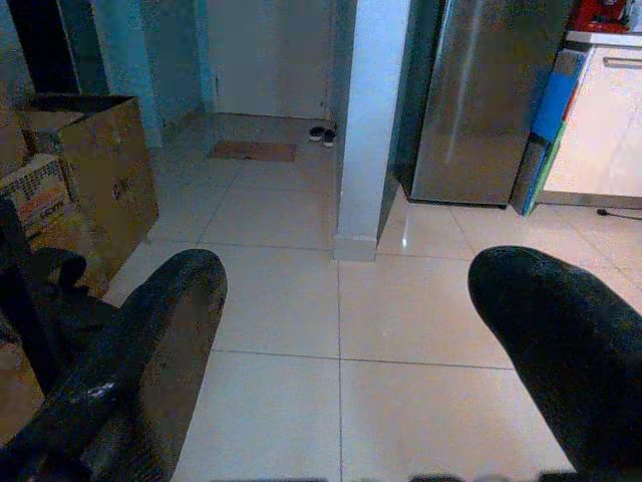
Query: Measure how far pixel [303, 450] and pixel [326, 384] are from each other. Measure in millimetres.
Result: 165 mm.
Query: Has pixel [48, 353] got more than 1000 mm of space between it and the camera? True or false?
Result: False.
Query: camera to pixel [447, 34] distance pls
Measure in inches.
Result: 55.0 in.
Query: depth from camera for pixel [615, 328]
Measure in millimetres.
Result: 66 mm.
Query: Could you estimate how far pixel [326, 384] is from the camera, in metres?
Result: 0.968 m.
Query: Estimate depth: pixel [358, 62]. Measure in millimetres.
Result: 1102 mm.
